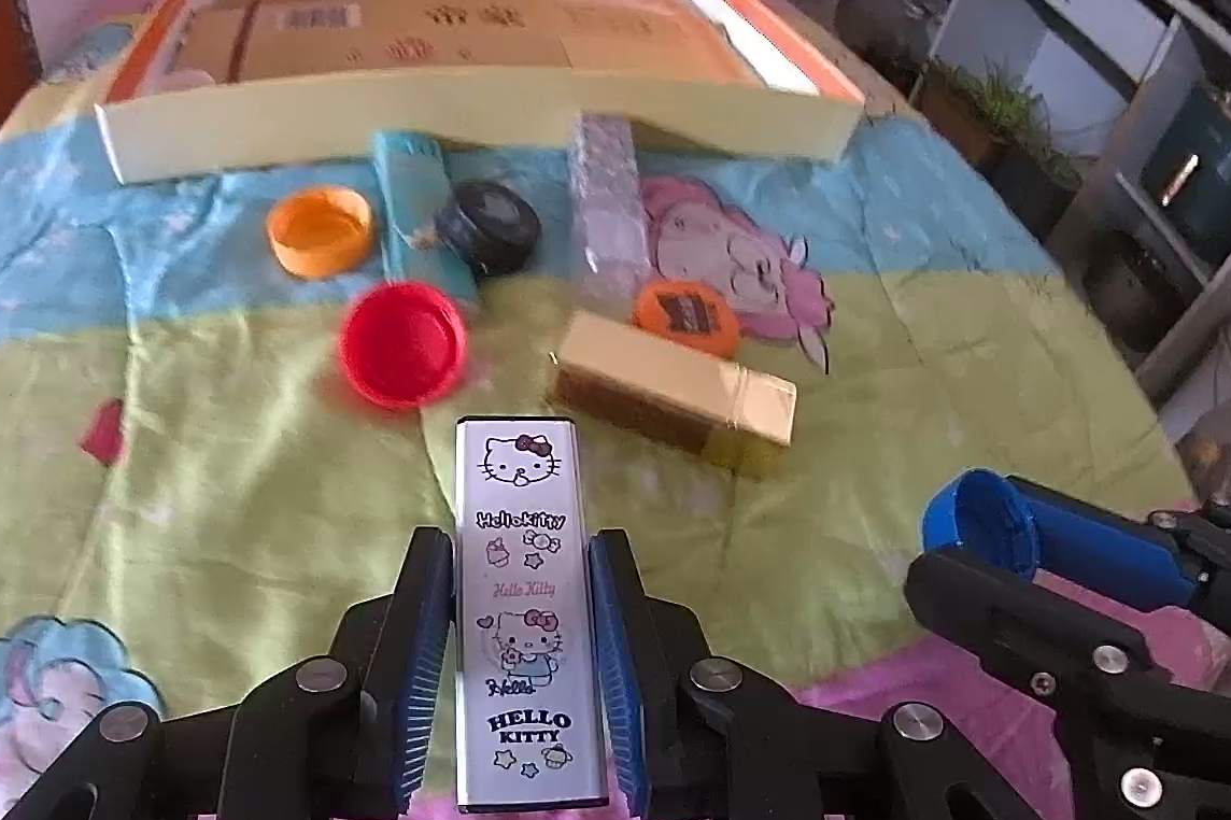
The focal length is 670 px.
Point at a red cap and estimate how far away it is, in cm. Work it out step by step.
Location: (402, 335)
Endpoints: (338, 345), (466, 345)
Span in pixels = 466 - 338 = 128 px
Physical span ≈ 3.1 cm
Depth = focal length * physical span / span in pixels = 670 * 3.1 / 128 = 16.2 cm
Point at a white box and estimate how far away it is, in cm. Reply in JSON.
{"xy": [527, 719], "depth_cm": 10.4}
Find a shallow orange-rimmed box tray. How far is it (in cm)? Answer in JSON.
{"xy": [766, 97], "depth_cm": 23.0}
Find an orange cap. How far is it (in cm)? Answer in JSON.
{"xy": [319, 228], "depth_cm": 18.8}
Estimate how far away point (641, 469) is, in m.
0.157
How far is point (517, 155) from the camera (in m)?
0.229
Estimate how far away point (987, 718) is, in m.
0.120
